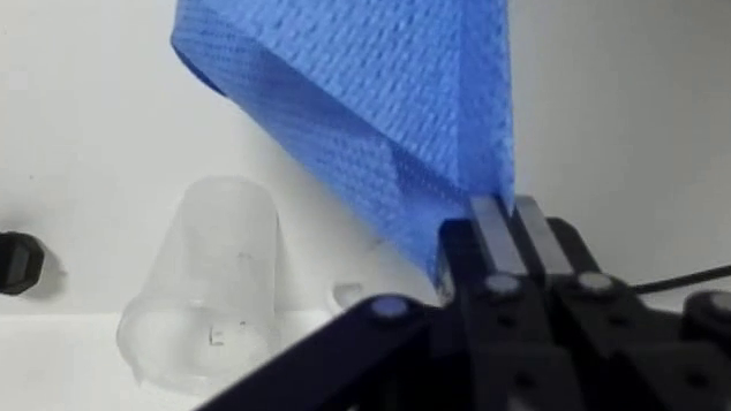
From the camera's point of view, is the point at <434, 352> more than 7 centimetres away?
Yep
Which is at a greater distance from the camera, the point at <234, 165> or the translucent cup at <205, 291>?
The point at <234, 165>, I'd say.
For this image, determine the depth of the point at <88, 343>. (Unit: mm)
665 millimetres.
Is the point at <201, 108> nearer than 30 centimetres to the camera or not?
Nope
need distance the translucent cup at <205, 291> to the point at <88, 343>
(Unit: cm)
Straight line: 23.2 centimetres.
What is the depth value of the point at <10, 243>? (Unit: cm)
Depth: 59.6 centimetres.
